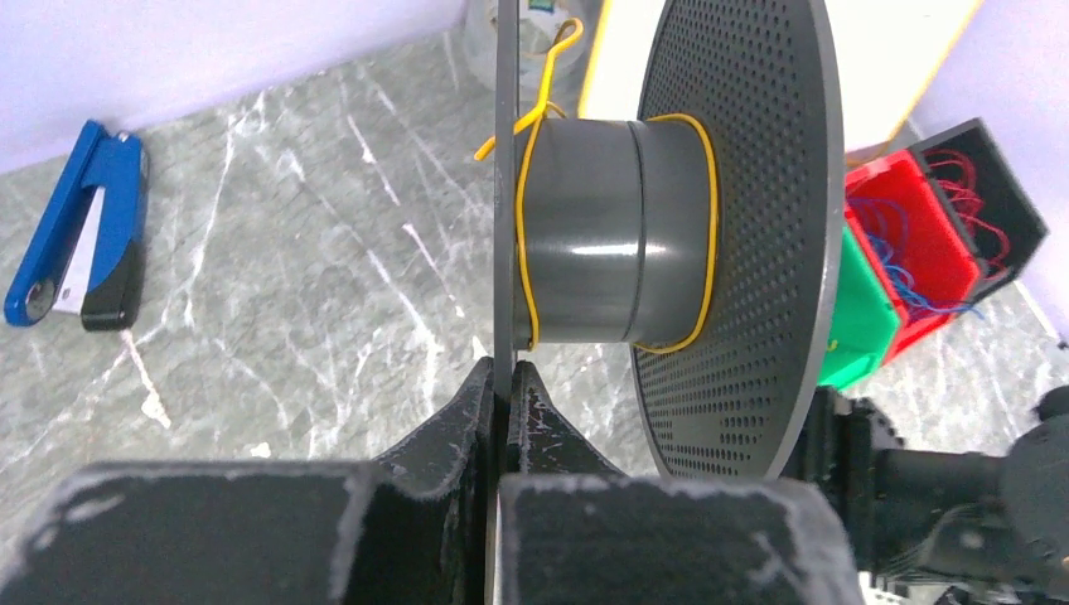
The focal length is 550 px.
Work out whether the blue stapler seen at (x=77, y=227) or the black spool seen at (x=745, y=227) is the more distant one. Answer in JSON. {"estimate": "blue stapler"}
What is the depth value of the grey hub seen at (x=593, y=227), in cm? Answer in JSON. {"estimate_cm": 15.9}
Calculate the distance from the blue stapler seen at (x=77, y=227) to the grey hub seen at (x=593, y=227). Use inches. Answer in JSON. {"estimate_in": 16.0}
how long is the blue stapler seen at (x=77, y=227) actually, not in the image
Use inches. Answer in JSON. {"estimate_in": 5.2}
